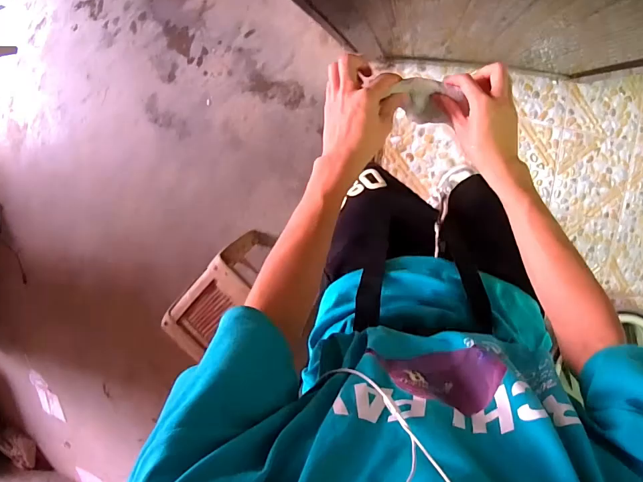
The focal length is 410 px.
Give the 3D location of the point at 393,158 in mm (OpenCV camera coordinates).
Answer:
(222, -258, 1255)

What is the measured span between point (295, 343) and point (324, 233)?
4.94 inches

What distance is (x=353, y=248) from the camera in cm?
64.2

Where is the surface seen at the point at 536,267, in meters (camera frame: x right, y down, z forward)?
(0.229, 0.030, 0.397)

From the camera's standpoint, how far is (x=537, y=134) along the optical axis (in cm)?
113.4

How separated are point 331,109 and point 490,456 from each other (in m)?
0.41

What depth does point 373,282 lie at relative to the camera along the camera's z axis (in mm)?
541

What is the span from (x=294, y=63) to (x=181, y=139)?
482mm

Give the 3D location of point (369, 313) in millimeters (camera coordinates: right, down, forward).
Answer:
(58, 89, 497)

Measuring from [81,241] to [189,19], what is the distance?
1.01 m

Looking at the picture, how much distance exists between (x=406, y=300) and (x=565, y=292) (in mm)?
208

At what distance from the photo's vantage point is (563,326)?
0.37 m

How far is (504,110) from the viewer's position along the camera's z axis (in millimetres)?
427

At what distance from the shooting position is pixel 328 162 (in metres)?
0.47

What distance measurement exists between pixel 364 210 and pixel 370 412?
477 mm

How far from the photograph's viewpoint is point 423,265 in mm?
585

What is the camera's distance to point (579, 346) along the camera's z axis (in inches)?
13.88

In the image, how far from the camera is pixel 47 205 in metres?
1.58
